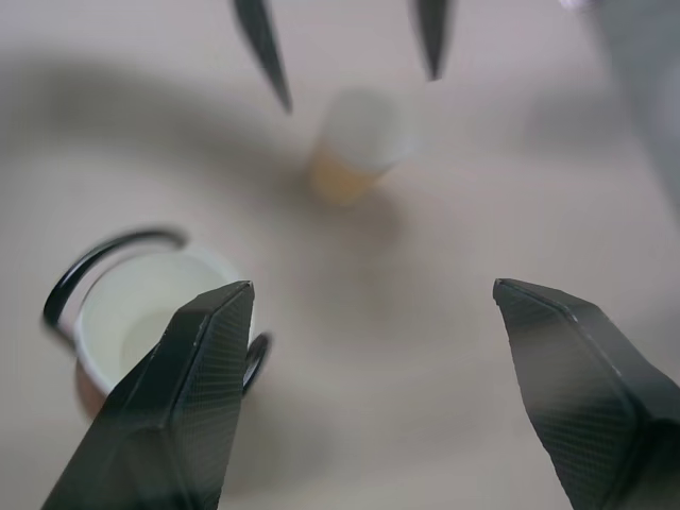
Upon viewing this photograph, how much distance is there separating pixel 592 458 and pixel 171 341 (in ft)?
0.237

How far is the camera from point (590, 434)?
0.067 metres

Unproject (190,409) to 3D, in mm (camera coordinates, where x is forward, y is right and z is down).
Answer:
(63, -22, 24)

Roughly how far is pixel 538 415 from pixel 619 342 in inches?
0.91

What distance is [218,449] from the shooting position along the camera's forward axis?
7.3 cm

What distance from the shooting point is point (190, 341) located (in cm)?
7.0

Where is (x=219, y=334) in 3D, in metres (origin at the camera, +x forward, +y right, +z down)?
(0.078, -0.021, 0.015)

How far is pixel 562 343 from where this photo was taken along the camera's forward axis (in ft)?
0.245

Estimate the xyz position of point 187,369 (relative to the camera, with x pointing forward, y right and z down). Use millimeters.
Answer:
(65, -23, 18)

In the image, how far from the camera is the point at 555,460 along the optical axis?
0.077m

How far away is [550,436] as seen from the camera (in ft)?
0.256

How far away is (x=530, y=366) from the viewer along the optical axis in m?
0.086

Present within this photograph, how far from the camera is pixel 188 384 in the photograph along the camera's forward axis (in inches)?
2.49

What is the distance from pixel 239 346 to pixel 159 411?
3.3 cm

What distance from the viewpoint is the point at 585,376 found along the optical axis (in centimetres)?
6.8
